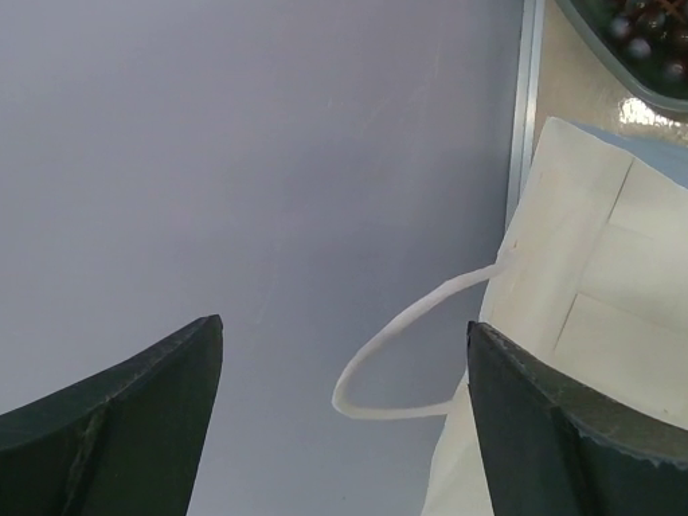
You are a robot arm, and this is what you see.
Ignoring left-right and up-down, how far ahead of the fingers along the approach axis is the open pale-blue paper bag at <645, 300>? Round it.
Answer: 17 centimetres.
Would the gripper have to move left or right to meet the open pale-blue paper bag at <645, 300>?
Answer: Right.
